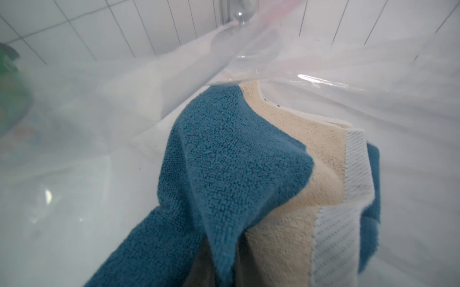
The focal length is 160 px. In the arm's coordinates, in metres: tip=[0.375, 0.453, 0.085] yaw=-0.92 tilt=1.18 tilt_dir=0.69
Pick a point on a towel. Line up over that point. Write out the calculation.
Towel: pixel (304, 230)
Where the gripper would land: (226, 235)
Gap right in the image ≈ 0.044 m
Gap up in the image ≈ -0.001 m
Image right, in the arm's axes = (cos(yaw), sin(yaw)) = (cos(-0.92), sin(-0.92)) = (0.606, -0.796)
Image up, in the arm's axes = (-sin(yaw), cos(yaw)) = (0.796, 0.606)
Move = gap right × image right + gap up × image up = 0.044 × (0.606, -0.796) + (-0.001) × (0.796, 0.606) = (0.026, -0.036) m
Target = tip + move = (0.375, 0.453) + (0.026, -0.036) = (0.401, 0.417) m
Length of the move = √(0.026² + (-0.036)²) = 0.044 m
Lined up already (within 0.02 m)? 0.044 ≥ 0.02, so no
